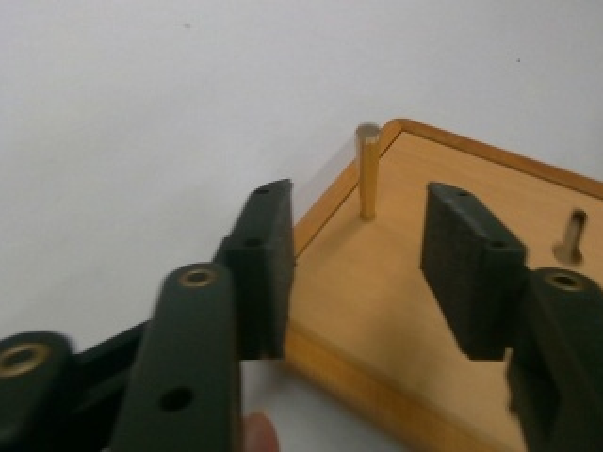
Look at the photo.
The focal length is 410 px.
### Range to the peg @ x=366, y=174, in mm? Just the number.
162

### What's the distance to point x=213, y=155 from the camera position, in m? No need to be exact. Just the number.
0.18

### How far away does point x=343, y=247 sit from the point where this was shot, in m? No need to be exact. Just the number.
0.17

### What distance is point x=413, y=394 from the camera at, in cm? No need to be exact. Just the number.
11

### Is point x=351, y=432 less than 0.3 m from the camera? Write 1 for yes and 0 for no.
1

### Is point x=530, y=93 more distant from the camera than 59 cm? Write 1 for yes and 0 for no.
0

